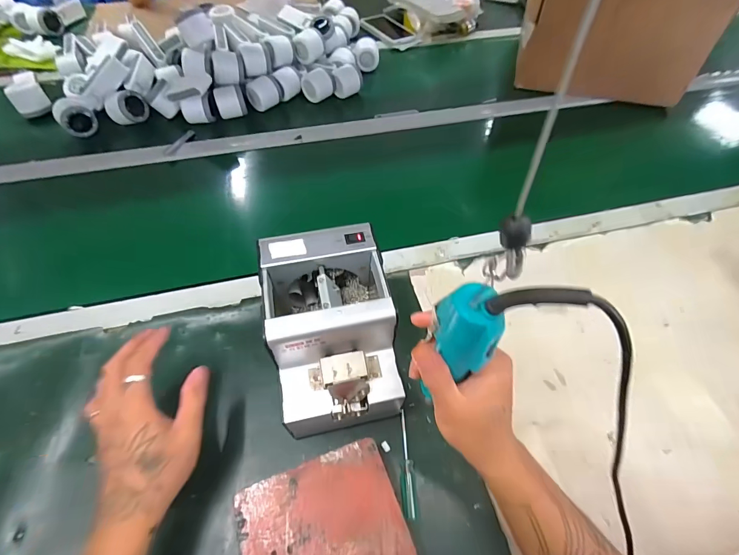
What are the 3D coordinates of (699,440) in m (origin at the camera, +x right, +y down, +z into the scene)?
(0.378, 0.186, 0.421)

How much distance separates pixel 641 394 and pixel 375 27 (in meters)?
1.052

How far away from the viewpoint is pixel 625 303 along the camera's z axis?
520 millimetres

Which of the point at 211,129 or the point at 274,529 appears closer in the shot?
the point at 274,529

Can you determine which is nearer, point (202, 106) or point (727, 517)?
point (727, 517)

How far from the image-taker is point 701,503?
389 mm

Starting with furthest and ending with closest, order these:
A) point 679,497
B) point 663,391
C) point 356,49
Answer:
point 356,49
point 663,391
point 679,497

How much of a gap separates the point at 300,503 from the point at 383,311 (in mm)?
198

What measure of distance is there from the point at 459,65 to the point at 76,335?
112.0 cm

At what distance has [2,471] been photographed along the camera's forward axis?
15.43 inches

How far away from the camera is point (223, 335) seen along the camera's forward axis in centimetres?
49.0

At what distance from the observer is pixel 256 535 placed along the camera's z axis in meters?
0.333

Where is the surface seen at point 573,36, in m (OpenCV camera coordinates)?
(0.421, -0.499, 0.760)

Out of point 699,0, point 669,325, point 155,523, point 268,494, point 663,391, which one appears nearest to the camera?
point 155,523

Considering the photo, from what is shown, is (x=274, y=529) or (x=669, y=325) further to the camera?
(x=669, y=325)

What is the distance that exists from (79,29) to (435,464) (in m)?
1.412

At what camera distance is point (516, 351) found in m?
0.480

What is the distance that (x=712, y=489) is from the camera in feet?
1.297

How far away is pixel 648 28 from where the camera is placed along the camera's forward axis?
714 millimetres

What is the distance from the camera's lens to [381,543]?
0.333 meters

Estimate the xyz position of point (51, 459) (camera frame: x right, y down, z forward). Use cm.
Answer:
(-34.5, 19.7, 39.8)

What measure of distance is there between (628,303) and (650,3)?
59.4 centimetres

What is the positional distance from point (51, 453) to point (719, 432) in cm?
75.5
